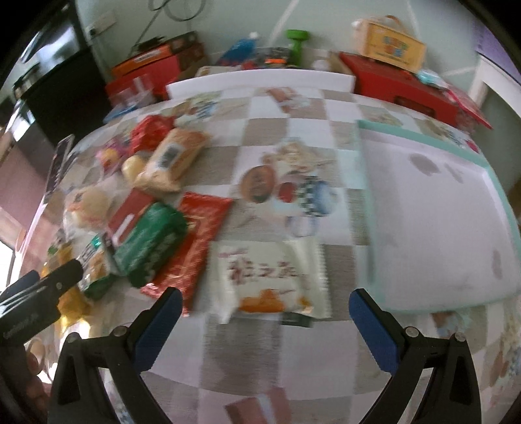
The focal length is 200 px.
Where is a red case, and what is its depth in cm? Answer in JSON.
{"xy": [378, 80], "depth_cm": 31.1}
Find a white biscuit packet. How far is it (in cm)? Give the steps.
Position in the image: (254, 277)
Endpoints: (209, 282), (326, 277)
Size in pixels = √((326 − 209)² + (282 − 277)²) = 117 px
Real size ≈ 9.7 cm
Distance = focal length × real size / size in pixels = 200 × 9.7 / 117 = 16.6 cm
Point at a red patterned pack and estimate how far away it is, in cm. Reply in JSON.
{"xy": [205, 212], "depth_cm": 18.7}
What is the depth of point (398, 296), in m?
0.14
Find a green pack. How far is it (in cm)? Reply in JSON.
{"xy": [160, 231], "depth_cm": 15.0}
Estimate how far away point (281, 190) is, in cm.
20.5
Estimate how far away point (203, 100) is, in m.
0.31
